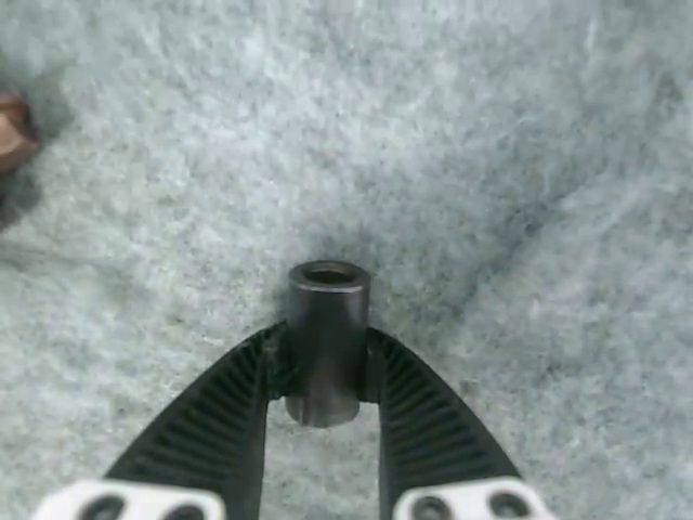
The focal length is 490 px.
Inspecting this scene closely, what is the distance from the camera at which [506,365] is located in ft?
0.402

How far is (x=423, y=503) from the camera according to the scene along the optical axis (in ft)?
0.242

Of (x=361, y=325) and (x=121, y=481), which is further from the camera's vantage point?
(x=361, y=325)

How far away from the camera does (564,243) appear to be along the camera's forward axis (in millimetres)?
113

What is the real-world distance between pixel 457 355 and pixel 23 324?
0.105m

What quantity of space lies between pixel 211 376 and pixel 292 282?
25 millimetres

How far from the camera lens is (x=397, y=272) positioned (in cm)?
11.5

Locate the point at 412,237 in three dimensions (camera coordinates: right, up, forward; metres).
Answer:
(0.016, 0.004, 0.112)

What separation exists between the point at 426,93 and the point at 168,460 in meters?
0.085

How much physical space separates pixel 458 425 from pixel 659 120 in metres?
0.077

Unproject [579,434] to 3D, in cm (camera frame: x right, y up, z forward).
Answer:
(6.2, -4.7, 12.9)

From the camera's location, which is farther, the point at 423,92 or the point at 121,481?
the point at 423,92

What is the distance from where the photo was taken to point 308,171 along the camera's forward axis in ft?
0.353

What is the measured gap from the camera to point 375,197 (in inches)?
4.31

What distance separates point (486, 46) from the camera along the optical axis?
100mm

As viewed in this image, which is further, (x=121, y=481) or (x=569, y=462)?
(x=569, y=462)

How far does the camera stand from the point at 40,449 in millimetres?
129
